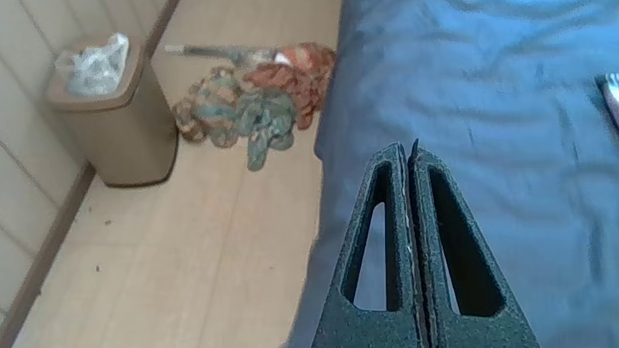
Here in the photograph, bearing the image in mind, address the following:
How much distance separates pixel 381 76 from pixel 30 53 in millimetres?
833

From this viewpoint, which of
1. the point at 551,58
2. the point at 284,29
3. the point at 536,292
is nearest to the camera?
the point at 536,292

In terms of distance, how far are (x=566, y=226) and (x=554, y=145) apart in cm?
9.9

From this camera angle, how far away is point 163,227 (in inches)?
48.13

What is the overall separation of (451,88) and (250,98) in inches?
34.79

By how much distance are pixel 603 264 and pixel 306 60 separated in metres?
1.122

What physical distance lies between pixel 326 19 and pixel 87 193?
913 mm

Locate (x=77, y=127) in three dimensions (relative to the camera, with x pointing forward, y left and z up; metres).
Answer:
(1.142, 0.507, 0.102)

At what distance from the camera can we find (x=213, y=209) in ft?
4.058

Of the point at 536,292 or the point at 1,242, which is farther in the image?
the point at 1,242

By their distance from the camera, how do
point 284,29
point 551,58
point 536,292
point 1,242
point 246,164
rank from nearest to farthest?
point 536,292 → point 551,58 → point 1,242 → point 246,164 → point 284,29

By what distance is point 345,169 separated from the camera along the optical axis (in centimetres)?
52.6

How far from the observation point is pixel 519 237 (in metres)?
0.431

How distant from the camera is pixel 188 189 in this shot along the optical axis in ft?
4.209

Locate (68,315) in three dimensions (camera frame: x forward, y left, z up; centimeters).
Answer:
(110.5, 51.0, -30.4)

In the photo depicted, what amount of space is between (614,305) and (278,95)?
109.5 cm

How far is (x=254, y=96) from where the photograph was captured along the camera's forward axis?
4.512ft

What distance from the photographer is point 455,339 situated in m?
0.075

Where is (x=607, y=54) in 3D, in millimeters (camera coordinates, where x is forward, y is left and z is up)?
(567, -363, 147)

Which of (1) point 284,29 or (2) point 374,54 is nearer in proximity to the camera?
(2) point 374,54

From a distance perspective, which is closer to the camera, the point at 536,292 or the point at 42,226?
the point at 536,292

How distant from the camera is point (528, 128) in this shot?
0.509 meters

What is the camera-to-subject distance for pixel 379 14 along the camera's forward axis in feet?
2.154
